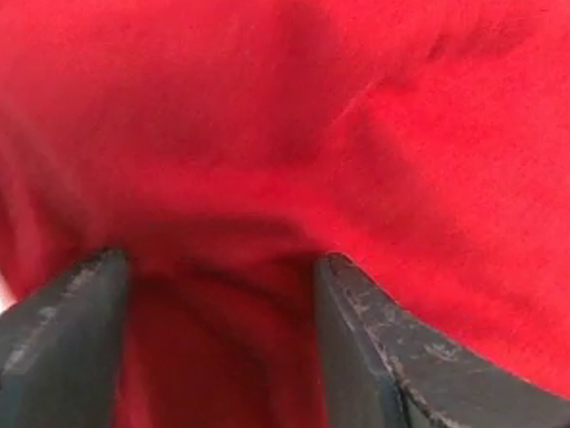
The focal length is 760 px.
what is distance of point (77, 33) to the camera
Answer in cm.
12.4 centimeters.

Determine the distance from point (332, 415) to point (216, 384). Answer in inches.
1.2 inches.

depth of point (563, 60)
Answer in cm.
17.7 centimeters.

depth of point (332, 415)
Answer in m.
0.125 meters.

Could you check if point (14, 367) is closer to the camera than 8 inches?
Yep.

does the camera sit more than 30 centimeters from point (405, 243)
Nope.

